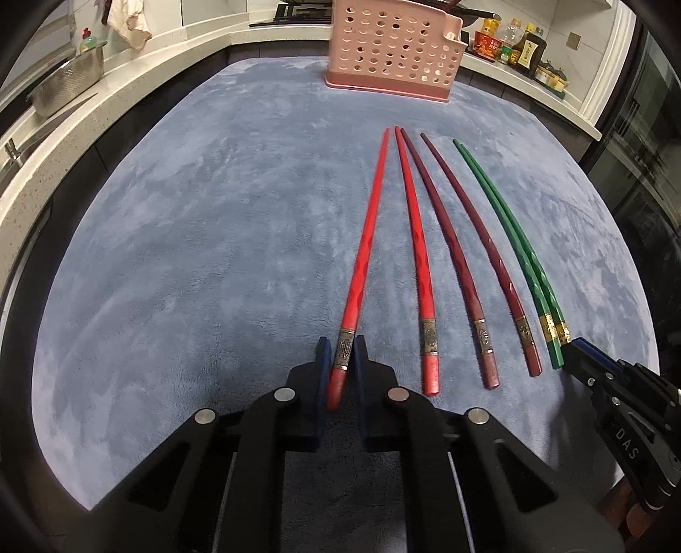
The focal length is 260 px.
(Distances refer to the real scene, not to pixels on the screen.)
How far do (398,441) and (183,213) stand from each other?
185mm

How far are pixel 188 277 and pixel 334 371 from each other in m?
0.099

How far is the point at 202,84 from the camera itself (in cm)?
29.1

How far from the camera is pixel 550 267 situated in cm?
16.6

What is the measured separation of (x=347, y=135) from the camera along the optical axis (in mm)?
218

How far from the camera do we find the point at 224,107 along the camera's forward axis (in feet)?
0.793

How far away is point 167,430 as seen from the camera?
0.093m

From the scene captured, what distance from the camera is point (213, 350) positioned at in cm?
11.8

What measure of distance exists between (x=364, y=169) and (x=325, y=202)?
1.96 inches

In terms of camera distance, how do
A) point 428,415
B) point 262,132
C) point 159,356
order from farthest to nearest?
1. point 262,132
2. point 159,356
3. point 428,415

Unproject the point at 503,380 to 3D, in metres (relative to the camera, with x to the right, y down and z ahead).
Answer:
(0.093, 0.060, 0.121)

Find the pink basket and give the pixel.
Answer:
(392,46)

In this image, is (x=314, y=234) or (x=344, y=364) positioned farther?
(x=314, y=234)

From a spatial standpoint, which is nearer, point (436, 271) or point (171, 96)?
point (436, 271)

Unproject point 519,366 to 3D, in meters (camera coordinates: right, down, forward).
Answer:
(0.108, 0.055, 0.125)

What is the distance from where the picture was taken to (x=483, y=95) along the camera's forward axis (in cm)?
37.4

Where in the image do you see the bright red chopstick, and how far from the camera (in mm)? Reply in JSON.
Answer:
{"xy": [365, 255], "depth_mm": 153}

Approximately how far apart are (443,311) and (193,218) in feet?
0.560

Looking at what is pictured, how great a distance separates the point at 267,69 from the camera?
322mm
